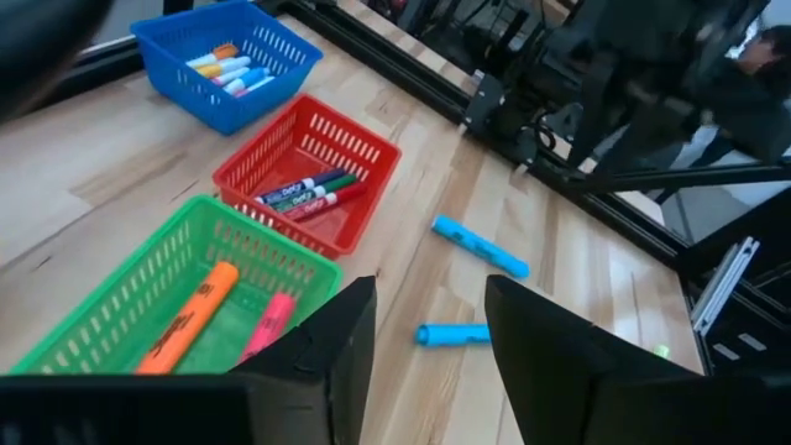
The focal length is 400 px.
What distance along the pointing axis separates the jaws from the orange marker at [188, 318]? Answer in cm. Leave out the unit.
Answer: 12.0
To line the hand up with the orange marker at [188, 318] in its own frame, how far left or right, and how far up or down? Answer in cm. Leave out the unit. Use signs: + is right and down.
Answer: -14.3, 8.5
